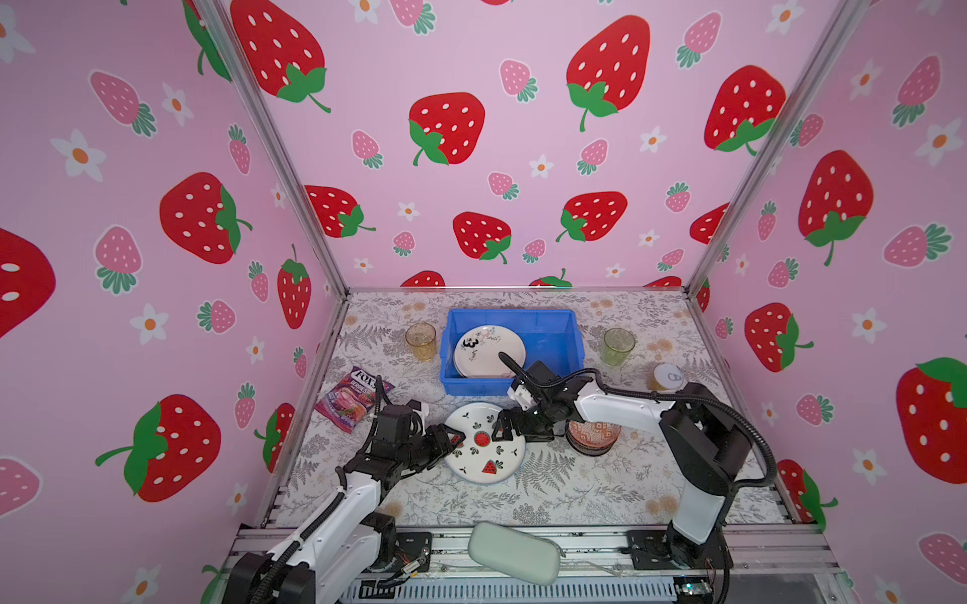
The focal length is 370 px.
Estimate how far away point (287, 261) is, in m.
0.975
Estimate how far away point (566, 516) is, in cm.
80.6
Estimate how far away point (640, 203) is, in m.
1.038
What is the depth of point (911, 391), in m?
0.601
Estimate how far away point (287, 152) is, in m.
0.909
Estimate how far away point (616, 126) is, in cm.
88.0
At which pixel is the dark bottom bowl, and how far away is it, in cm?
(586, 450), 81.6 cm
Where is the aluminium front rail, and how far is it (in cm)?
(582, 548), 77.3 cm
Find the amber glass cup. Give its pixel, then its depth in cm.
(422, 343), 97.7 cm
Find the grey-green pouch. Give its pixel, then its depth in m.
(508, 549), 0.733 m
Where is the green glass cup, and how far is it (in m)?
(615, 352), 0.986 m
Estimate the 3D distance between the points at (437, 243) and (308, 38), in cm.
55.3
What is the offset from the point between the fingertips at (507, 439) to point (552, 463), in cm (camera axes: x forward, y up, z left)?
0.1, -5.8, -10.6
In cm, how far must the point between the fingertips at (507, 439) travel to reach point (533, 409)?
13.3
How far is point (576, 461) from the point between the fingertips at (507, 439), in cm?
17.3
